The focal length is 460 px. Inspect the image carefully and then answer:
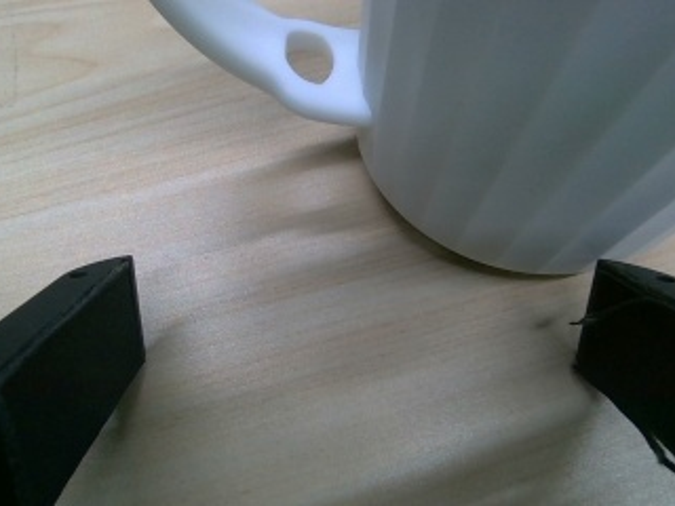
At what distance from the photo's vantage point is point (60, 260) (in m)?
0.10

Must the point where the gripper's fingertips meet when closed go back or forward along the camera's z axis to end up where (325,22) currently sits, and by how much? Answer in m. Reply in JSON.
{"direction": "forward", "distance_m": 0.032}

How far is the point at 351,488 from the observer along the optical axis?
0.282 ft

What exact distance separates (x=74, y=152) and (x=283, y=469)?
3.79 inches

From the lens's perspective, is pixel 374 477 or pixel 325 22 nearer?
pixel 374 477

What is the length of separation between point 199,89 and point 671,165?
114 mm

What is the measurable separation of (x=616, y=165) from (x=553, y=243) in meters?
0.02

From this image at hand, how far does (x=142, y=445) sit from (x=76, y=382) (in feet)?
0.10

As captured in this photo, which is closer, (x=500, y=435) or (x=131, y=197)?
(x=500, y=435)

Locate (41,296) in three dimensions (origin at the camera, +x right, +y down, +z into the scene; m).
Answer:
(-0.045, 0.007, 0.068)

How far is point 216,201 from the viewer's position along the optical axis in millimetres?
114

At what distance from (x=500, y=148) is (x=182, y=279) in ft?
0.24

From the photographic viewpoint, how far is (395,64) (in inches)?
3.02

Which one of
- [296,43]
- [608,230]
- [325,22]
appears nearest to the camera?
[608,230]

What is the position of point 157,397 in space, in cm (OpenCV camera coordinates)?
(-3.7, 3.0, 9.2)

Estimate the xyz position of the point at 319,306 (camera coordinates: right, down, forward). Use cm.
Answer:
(-0.4, 1.2, 10.2)

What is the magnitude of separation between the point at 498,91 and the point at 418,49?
1.4 cm

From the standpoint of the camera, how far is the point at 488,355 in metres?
0.10

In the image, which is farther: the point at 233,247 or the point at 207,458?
the point at 233,247

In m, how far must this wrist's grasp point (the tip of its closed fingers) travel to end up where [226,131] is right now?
0.06

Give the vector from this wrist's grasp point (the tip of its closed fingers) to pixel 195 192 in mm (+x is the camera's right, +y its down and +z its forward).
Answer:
(-41, -23, 1)

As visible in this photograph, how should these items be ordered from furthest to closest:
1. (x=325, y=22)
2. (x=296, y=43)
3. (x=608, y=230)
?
(x=325, y=22) > (x=296, y=43) > (x=608, y=230)

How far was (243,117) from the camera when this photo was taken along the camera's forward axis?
0.415 feet

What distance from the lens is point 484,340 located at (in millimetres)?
100

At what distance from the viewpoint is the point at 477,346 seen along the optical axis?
0.326 ft

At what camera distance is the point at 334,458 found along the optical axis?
0.289ft

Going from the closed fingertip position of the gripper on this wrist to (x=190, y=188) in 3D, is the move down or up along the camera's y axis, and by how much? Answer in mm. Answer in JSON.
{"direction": "up", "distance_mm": 24}
